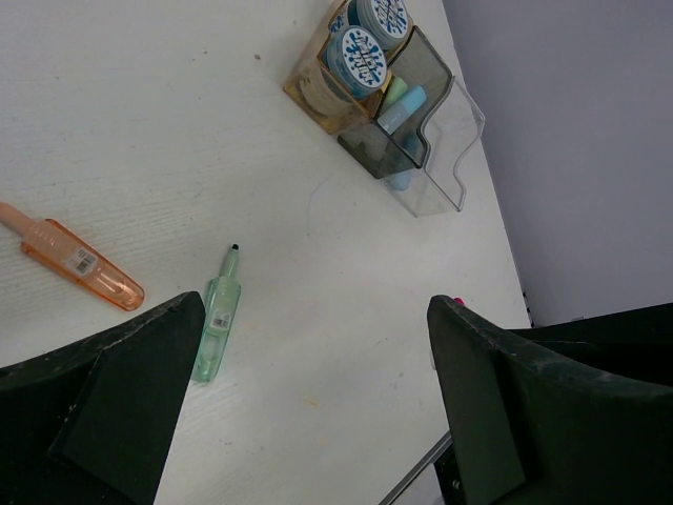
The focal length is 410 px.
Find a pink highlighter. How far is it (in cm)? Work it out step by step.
Position in the image: (49, 244)
Opposite edges: (58, 272), (79, 238)
Span in the image = √((79 − 58)² + (272 − 238)²) = 40 px
True span ≈ 2.6 cm
Depth = focal length × true span / span in the image = 410 × 2.6 / 40 = 26.6 cm
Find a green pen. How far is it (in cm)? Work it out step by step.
Position in the image: (223, 297)
Opposite edges: (206, 381), (233, 244)
Span in the image = √((233 − 206)² + (381 − 244)²) = 140 px
True span ≈ 11.7 cm
Depth = focal length × true span / span in the image = 410 × 11.7 / 140 = 34.3 cm
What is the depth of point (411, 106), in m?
0.497
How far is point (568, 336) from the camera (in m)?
0.205
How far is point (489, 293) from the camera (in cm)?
63.0
